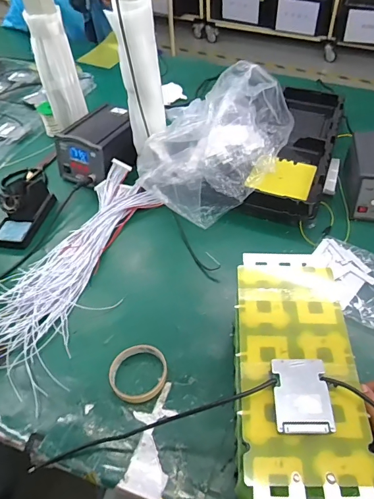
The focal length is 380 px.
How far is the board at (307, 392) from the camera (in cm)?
42.5
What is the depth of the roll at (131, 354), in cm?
57.6
